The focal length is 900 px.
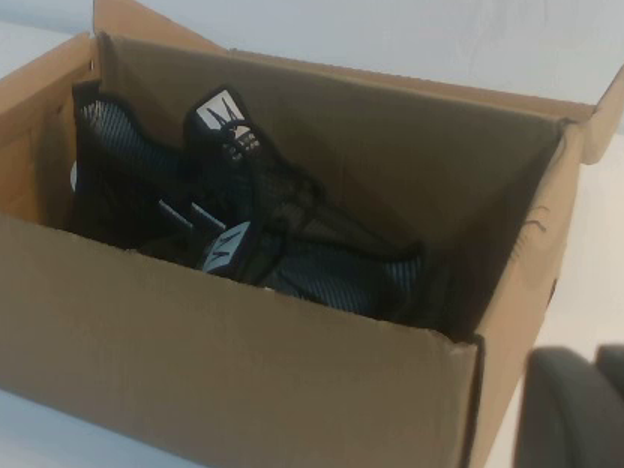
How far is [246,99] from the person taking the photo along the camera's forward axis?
57.2 centimetres

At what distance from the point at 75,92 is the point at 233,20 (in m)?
0.33

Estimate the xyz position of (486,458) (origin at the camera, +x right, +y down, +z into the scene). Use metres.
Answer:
(0.086, 0.111, 0.457)

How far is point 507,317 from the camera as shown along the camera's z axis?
1.262 feet

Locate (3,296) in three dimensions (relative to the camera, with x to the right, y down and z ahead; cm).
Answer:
(-15.5, 3.1, 44.5)

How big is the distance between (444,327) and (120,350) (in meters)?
0.19

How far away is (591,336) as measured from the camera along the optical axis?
55.4 cm

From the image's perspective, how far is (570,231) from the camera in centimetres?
65.2

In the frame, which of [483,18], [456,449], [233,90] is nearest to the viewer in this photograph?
[456,449]

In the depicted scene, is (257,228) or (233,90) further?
(233,90)

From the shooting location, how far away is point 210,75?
1.885 ft

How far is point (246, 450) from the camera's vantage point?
0.43m

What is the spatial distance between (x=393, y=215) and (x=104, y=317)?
0.22 m

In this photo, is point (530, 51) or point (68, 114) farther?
point (530, 51)

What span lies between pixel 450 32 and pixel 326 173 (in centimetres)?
26.6

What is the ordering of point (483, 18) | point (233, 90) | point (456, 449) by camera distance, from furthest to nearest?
point (483, 18) → point (233, 90) → point (456, 449)

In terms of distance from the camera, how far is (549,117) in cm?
50.1

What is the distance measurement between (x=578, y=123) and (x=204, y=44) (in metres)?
0.33

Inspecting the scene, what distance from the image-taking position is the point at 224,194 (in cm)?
52.3

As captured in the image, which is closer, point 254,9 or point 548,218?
point 548,218

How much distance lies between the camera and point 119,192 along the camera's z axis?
55.0 centimetres

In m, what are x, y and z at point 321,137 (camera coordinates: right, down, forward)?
(0.006, -0.060, 0.564)

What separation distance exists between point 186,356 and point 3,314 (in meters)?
0.11
